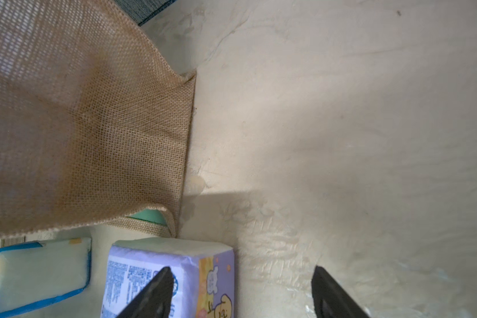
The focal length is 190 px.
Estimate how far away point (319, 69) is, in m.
0.16
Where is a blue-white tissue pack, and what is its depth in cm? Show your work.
Location: (42, 271)
Opposite edges: (22, 243), (37, 308)
Apparent span = sqrt((37 - 22)**2 + (308 - 243)**2) = 67 px
Actual span ~ 7.3 cm
Distance = focal length * actual span / apparent span = 190 * 7.3 / 67 = 20.7 cm
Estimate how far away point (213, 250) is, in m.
0.15
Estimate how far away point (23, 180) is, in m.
0.12
